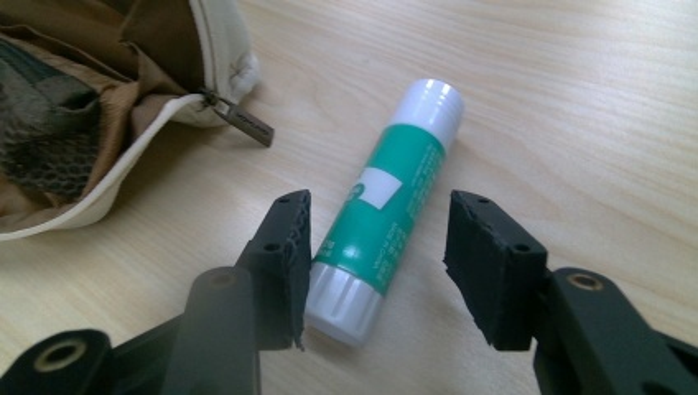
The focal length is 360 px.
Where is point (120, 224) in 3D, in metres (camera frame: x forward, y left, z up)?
(0.138, 0.088, -0.011)

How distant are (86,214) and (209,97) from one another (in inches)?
2.37

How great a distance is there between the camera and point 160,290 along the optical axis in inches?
4.89

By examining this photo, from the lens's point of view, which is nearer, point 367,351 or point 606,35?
point 367,351

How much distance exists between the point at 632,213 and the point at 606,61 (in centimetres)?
8.7

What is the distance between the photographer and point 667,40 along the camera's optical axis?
183 mm

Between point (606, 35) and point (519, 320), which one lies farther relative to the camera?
point (606, 35)

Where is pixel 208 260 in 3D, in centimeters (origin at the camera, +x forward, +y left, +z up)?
(12.9, 5.1, -2.3)

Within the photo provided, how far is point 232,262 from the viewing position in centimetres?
12.9

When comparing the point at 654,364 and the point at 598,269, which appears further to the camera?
the point at 598,269

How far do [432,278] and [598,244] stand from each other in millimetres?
63

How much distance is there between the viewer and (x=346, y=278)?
0.335 ft

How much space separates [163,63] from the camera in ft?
0.40

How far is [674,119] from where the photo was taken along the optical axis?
15.6 cm

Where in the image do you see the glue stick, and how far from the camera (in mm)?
[387, 213], 111 mm

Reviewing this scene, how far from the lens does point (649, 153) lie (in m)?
0.15

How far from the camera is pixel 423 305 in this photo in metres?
0.12

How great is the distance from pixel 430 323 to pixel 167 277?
93 mm
